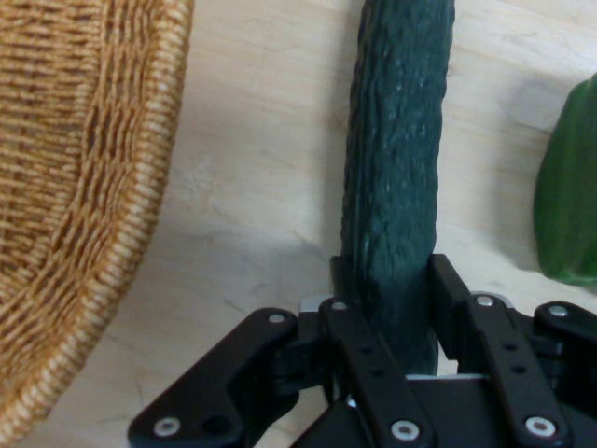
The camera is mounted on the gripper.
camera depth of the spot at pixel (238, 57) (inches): 8.1
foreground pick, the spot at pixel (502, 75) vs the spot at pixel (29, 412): spot at pixel (29, 412)
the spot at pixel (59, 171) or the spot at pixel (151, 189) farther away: spot at pixel (59, 171)
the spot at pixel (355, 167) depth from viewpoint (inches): 7.4
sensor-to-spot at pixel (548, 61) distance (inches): 8.2
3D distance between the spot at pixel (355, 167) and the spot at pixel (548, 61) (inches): 3.4
